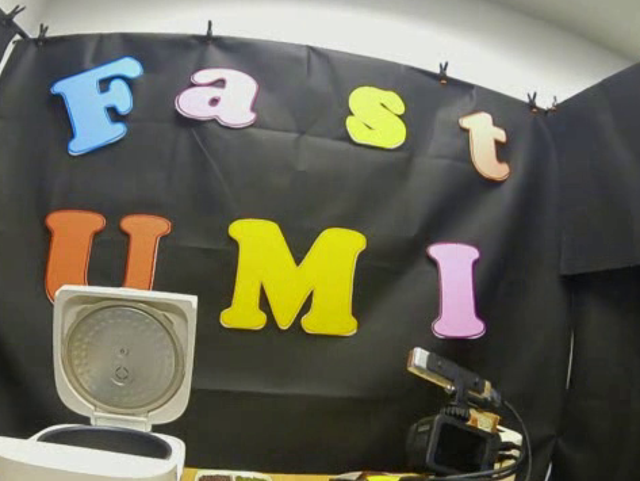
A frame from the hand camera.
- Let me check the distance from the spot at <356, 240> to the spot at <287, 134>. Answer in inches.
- 14.7 inches
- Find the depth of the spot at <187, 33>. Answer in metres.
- 1.216 metres
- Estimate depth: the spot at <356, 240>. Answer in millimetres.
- 1132 millimetres
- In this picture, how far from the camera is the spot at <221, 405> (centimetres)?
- 93.3 centimetres
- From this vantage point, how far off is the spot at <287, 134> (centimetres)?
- 115.4 centimetres
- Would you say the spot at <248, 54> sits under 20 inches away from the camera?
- No
